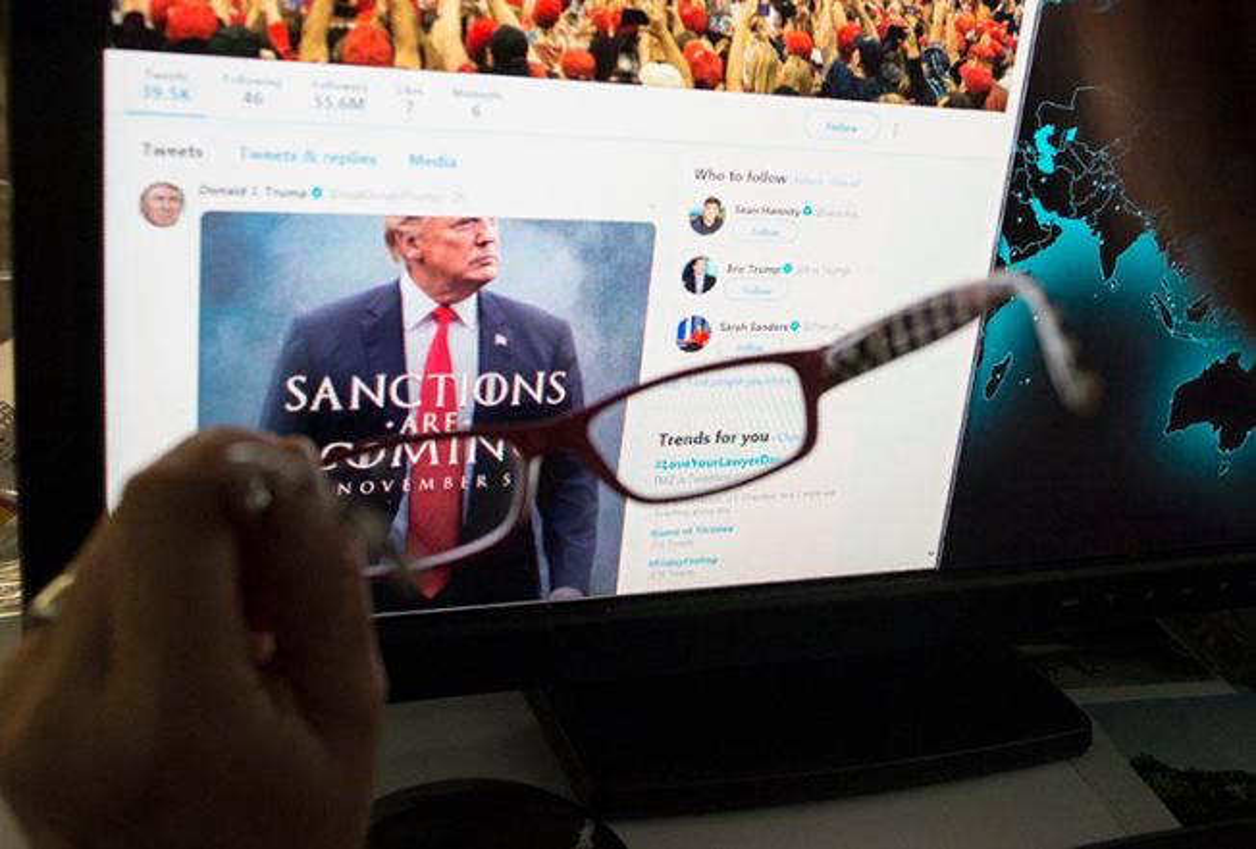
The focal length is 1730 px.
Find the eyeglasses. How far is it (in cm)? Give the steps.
Position in the image: (654, 436)
Edge pixels: (341, 493), (1052, 320)
Size in pixels = sqrt((1052 - 341)**2 + (493 - 320)**2) = 732 px
True size ~ 15.5 cm
Distance = focal length * true size / size in pixels = 1730 * 15.5 / 732 = 36.6 cm
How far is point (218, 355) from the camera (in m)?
0.342
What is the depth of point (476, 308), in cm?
35.3
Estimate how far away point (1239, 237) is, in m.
0.405
